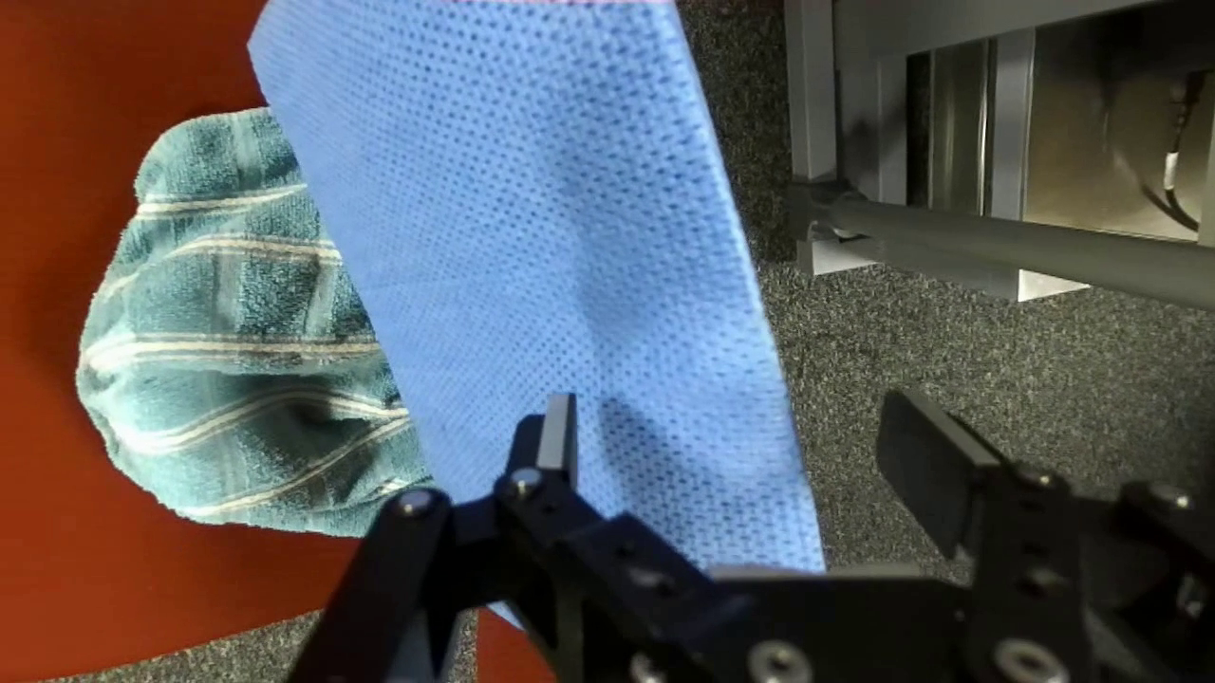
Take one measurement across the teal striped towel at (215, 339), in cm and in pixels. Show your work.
Real size ≈ 25.4 cm
Edge pixels: (138, 170), (303, 532)
Apparent size = √((303 - 138)² + (532 - 170)²) = 398 px
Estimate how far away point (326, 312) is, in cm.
39.0
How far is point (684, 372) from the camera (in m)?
0.151
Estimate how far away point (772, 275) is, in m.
0.972
